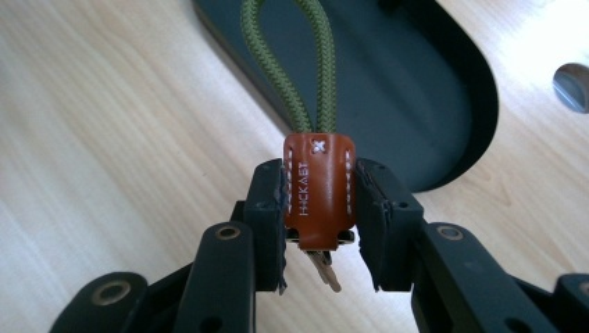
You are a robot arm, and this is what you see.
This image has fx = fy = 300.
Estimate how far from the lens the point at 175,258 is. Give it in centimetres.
21.4cm, roughly.
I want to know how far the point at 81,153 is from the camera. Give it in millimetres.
It's roughly 224mm from the lens.
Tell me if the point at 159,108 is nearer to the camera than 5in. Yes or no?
no
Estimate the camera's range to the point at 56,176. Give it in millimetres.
Roughly 219mm.
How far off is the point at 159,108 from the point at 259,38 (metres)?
They're about 0.167m apart.
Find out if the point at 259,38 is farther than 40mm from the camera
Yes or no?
yes
